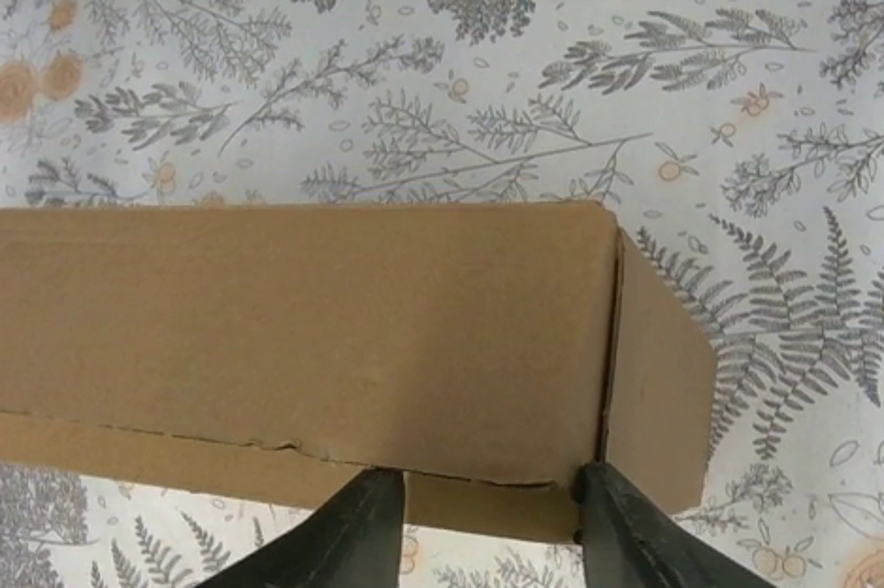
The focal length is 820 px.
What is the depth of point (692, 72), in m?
0.337
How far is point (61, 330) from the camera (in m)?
0.184
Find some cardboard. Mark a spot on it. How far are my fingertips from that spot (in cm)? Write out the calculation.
Where the fingertips would meet: at (489, 483), depth ≈ 14.9 cm
Cardboard: at (238, 353), depth ≈ 17.0 cm
Ahead = object depth − fingertip depth = 17.0 − 14.9 = 2.1 cm
Right of the fingertips ≈ -5.2 cm
Down from the fingertips ≈ -2.4 cm
Straight-line distance = √(ahead² + right² + down²) = √(2.1² + (-5.2)² + (-2.4)²) = 6.1 cm
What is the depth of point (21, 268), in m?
0.200
